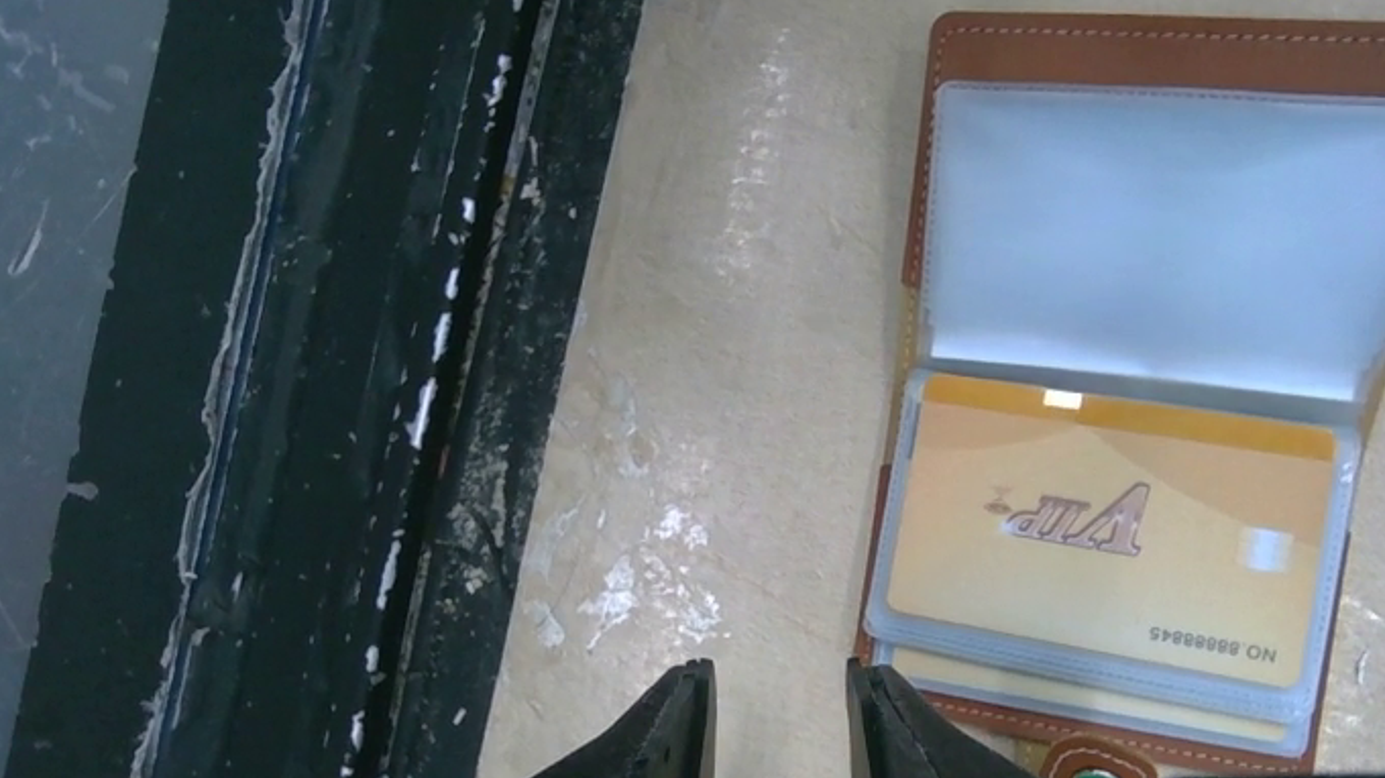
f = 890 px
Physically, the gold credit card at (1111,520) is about 3 in in length.
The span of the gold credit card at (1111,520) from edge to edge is 2 in.
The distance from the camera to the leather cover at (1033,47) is 7 in.
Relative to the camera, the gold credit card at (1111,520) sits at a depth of 7 in.
